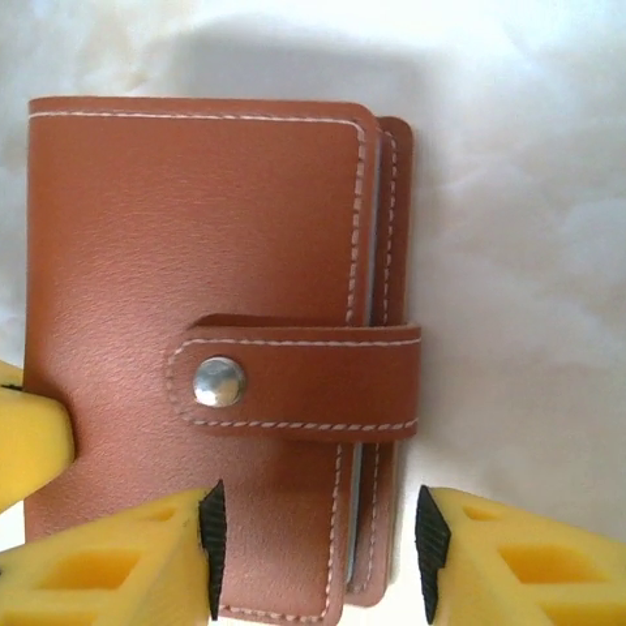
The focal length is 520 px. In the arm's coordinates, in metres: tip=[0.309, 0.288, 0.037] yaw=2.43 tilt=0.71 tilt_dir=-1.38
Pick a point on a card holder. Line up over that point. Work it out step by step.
Card holder: at (200, 222)
Going straight down, the gripper lands at: (344, 497)
Offset right in the image ≈ -0.022 m
Offset up in the image ≈ 0.053 m
Image right, in the arm's axes = (cos(yaw), sin(yaw)) = (cos(2.43), sin(2.43)) = (-0.757, 0.653)
Image up, in the arm's axes = (-sin(yaw), cos(yaw)) = (-0.653, -0.757)
Move = offset right · image right + offset up · image up = -0.022 · (-0.757, 0.653) + 0.053 · (-0.653, -0.757) = (-0.018, -0.054) m
Target = tip + move = (0.309, 0.288) + (-0.018, -0.054) = (0.291, 0.234) m
Length of the move = √((-0.018)² + (-0.054)²) = 0.057 m
Already lined up (within 0.02 m)? 0.057 ≥ 0.02, so no
